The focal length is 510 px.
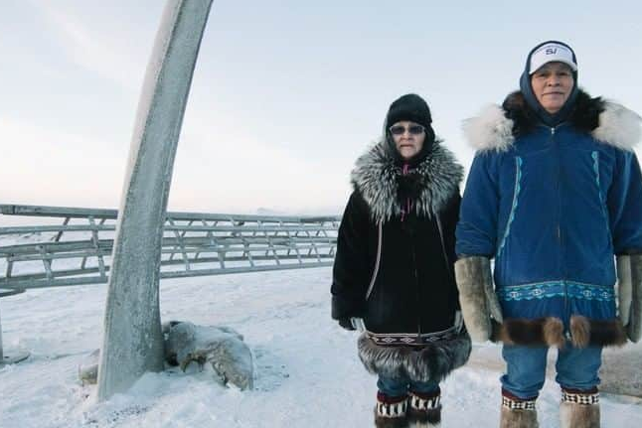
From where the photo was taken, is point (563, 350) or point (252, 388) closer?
point (563, 350)

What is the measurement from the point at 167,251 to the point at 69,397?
517 centimetres

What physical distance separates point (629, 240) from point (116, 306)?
11.4ft

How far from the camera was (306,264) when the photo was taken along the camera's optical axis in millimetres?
11525

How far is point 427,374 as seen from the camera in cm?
237

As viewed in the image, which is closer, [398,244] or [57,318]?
[398,244]

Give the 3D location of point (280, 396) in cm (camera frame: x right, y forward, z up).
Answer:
(-29, 378, -137)

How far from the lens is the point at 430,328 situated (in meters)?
2.44

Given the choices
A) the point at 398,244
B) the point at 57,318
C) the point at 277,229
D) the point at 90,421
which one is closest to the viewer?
the point at 398,244

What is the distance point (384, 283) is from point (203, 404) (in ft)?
6.08

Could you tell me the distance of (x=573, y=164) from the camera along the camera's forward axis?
209cm

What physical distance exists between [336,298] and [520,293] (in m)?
0.89

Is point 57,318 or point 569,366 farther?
point 57,318

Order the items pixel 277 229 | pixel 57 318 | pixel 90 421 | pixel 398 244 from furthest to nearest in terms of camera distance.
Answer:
pixel 277 229, pixel 57 318, pixel 90 421, pixel 398 244

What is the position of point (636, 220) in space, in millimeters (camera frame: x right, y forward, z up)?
(1413, 2148, -32)

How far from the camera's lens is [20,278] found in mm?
6727

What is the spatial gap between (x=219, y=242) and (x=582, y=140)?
26.7ft

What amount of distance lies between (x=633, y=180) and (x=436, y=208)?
2.92ft

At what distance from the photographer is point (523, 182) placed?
215 cm

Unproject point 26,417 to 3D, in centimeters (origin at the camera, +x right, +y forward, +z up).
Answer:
(-199, 360, -139)

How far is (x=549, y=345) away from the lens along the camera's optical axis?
6.79 feet

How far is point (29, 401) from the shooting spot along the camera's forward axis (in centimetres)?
388

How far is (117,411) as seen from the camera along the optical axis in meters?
3.57
